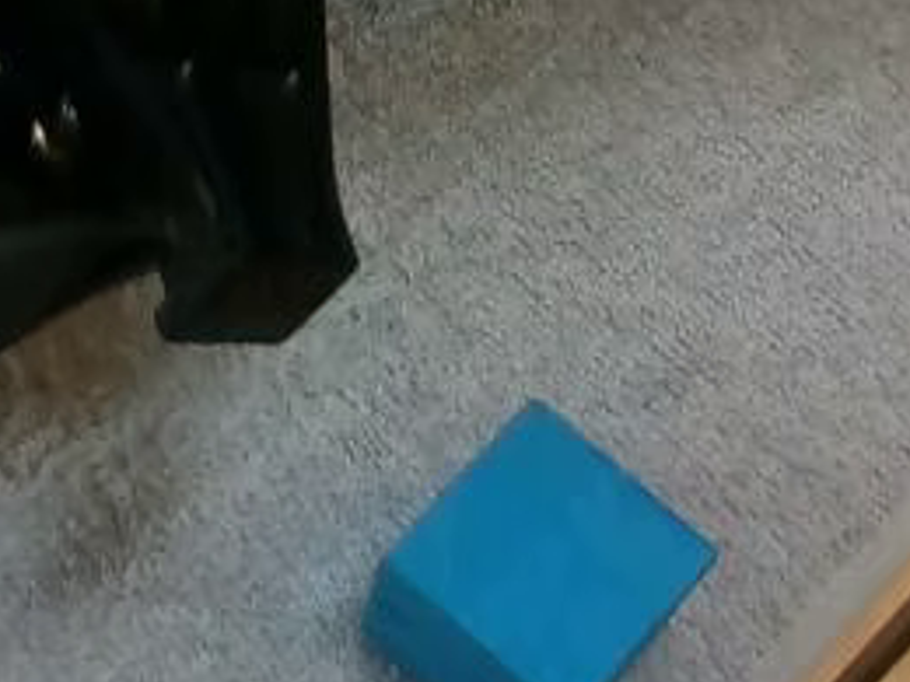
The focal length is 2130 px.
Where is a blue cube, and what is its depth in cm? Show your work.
Pixel: (547, 578)
Endpoints: (432, 503), (625, 670)
Apparent size = √((625 - 432)² + (670 - 503)²) = 255 px
Physical size ≈ 3.9 cm
Distance = focal length × physical size / apparent size = 2130 × 3.9 / 255 = 32.6 cm
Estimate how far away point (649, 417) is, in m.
0.397
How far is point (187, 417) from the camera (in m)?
0.394
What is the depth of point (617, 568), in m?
0.338
